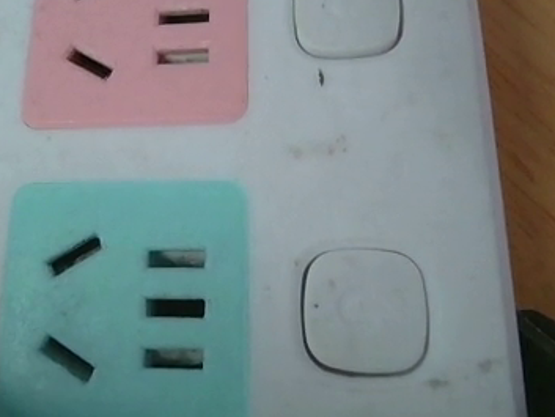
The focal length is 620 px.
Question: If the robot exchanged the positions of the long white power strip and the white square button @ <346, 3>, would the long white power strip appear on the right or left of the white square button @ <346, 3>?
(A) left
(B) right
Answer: (B) right

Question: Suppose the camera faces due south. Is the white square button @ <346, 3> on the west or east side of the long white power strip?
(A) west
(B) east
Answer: (A) west

